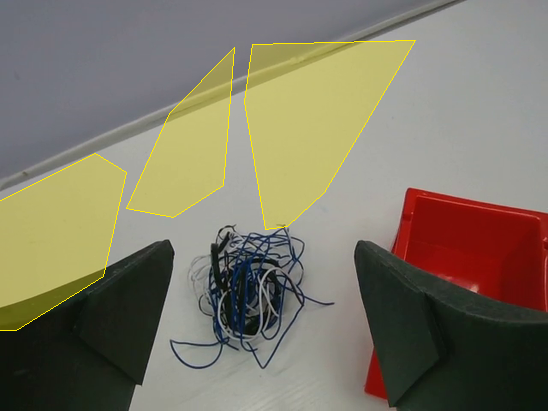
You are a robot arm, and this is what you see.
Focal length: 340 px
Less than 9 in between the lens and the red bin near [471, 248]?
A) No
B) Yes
A
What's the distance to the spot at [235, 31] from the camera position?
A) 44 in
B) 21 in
B
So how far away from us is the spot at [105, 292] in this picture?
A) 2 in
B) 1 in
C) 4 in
C
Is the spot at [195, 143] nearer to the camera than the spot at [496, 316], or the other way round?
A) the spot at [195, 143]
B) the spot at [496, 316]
B
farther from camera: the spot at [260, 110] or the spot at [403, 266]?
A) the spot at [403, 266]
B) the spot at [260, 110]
B
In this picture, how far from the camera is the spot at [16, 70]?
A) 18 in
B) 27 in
A
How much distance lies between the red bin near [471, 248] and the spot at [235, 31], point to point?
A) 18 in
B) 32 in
A
